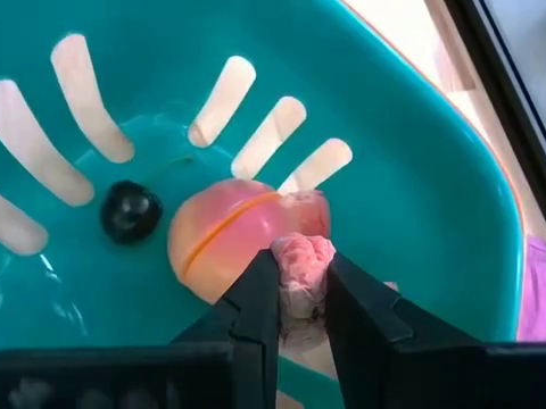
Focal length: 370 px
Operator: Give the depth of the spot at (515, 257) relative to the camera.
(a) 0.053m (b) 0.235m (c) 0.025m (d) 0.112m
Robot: (d) 0.112m
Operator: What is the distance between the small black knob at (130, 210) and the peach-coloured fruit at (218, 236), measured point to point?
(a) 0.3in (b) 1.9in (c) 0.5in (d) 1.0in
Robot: (b) 1.9in
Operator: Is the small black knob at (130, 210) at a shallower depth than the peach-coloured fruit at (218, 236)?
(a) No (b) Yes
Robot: (a) No
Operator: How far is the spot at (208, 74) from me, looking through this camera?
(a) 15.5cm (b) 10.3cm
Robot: (a) 15.5cm
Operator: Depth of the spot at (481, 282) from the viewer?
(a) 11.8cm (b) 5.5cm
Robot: (a) 11.8cm
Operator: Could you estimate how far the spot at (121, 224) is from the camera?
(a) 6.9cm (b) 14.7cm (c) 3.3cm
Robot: (b) 14.7cm
